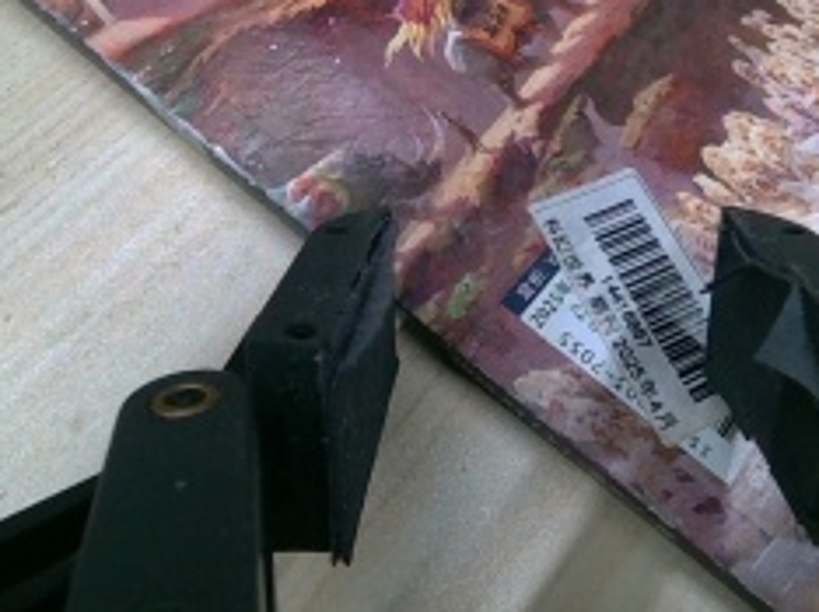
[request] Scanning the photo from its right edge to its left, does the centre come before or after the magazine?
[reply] after
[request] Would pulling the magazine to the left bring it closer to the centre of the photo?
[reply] yes
